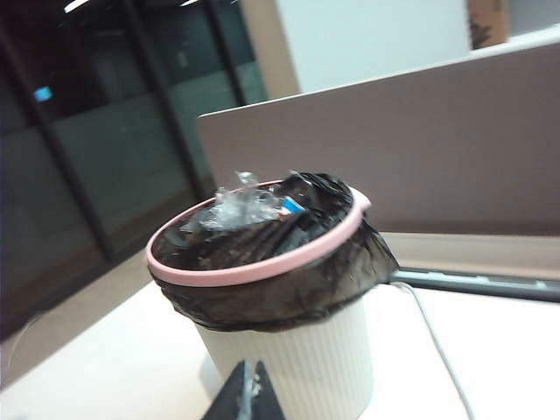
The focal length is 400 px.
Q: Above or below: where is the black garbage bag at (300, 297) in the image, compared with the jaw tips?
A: above
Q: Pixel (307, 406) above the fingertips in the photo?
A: no
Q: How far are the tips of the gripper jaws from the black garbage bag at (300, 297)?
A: 28.4cm
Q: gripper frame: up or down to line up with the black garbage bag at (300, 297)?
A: down
